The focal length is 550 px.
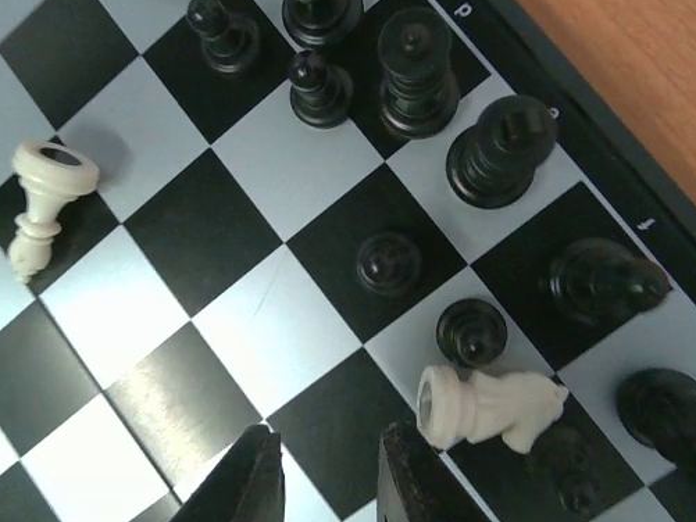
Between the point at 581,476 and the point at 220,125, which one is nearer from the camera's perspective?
the point at 581,476

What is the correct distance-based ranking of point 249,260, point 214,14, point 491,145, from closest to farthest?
point 491,145 → point 214,14 → point 249,260

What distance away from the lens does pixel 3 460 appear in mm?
146

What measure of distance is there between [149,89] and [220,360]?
0.073 metres

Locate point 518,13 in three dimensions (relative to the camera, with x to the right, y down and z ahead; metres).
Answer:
(0.040, -0.057, 0.127)

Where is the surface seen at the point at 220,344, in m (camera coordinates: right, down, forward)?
(-0.033, 0.021, 0.137)

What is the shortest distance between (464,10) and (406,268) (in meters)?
0.063

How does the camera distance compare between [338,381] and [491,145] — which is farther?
[338,381]

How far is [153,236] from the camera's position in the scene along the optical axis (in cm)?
13.9

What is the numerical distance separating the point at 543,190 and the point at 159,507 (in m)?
0.125

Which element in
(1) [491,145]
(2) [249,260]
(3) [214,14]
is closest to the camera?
(1) [491,145]

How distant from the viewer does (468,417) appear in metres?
0.122

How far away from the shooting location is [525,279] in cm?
12.7

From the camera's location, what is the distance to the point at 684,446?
0.097 m

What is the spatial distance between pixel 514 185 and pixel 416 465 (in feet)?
0.224

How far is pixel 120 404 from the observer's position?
0.141 meters

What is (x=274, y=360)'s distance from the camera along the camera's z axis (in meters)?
0.135

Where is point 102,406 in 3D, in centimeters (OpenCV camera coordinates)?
(-6.6, 3.9, 14.2)

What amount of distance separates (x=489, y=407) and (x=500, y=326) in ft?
0.060

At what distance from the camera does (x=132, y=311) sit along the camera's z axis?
0.461ft

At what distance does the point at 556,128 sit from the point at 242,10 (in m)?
0.087

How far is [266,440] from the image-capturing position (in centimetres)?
8.1
